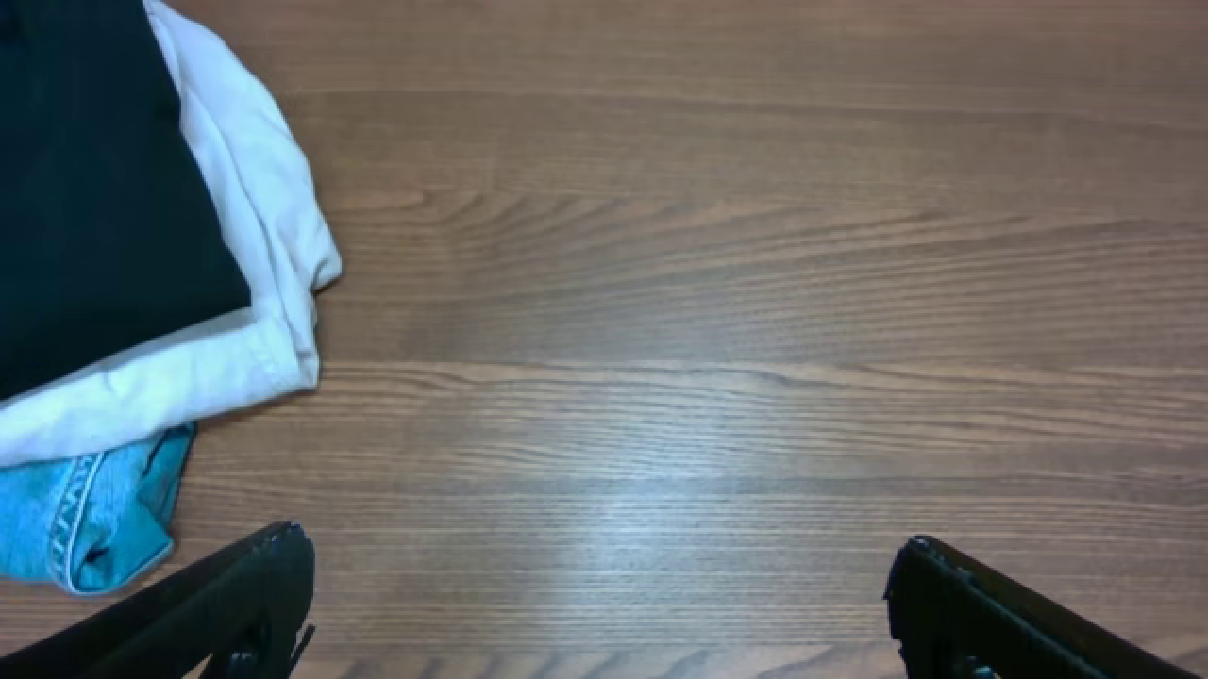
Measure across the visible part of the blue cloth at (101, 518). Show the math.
Actual size: about 6.6 cm
Endpoints: (86, 455), (119, 587)
Size in the image = sqrt((119 - 86)^2 + (587 - 455)^2) = 136 px
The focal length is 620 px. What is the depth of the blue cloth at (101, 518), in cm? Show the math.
Distance = focal length * actual size / size in the image = 620 * 6.6 / 136 = 30.1 cm
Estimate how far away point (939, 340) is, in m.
0.409
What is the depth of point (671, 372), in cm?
38.2
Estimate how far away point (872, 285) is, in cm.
42.0
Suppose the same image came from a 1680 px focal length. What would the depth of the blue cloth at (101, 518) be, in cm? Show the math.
Distance = focal length * actual size / size in the image = 1680 * 6.6 / 136 = 81.5 cm
